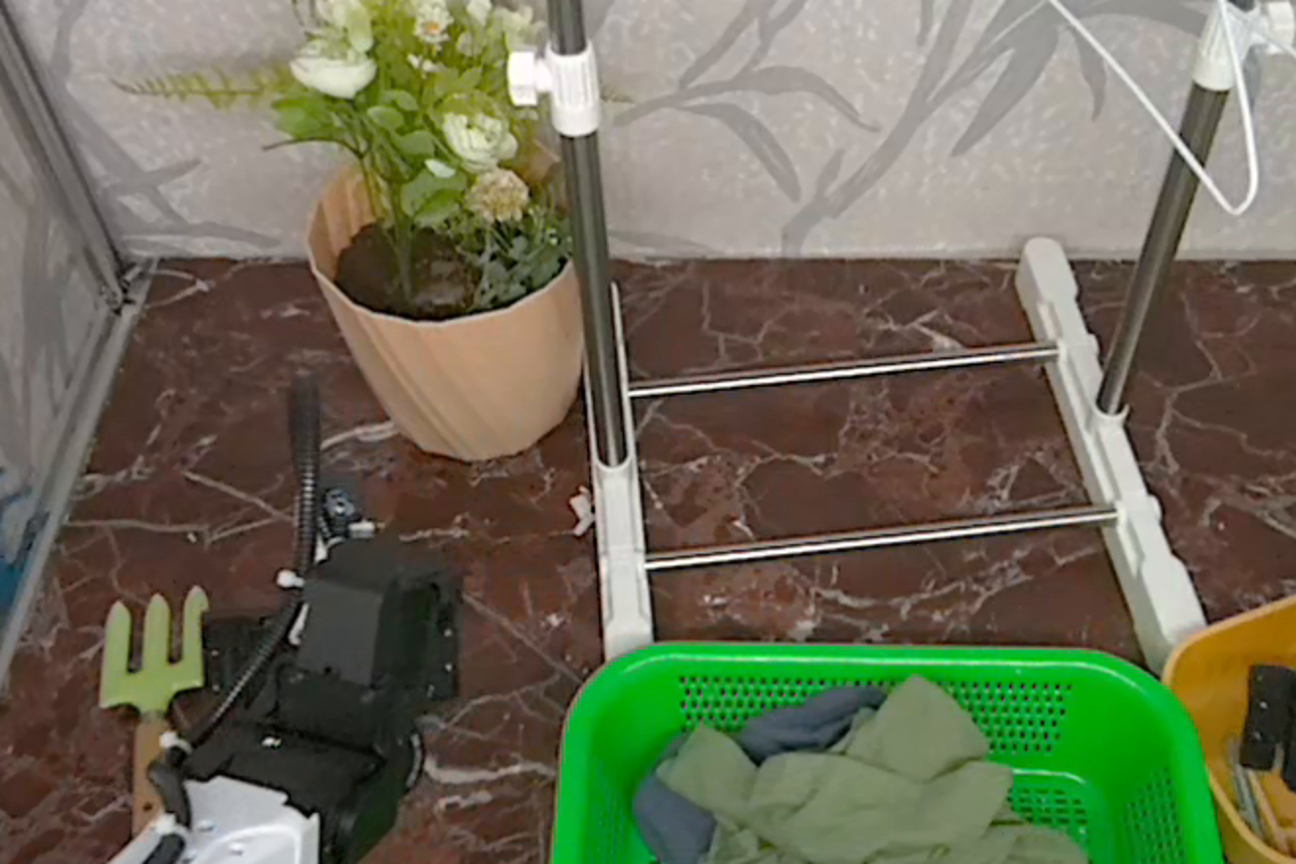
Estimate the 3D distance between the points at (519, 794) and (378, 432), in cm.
32.1
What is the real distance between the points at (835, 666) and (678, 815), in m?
0.130
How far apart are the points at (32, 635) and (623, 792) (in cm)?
44.4
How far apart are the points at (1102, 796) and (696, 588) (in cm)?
30.9
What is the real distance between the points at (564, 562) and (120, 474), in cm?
35.1
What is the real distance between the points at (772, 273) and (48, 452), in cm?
61.0
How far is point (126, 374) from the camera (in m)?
1.168
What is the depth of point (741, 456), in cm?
110.7
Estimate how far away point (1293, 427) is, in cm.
112.6
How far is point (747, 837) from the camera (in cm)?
83.4
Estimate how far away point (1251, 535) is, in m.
1.062
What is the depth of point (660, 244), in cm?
125.4
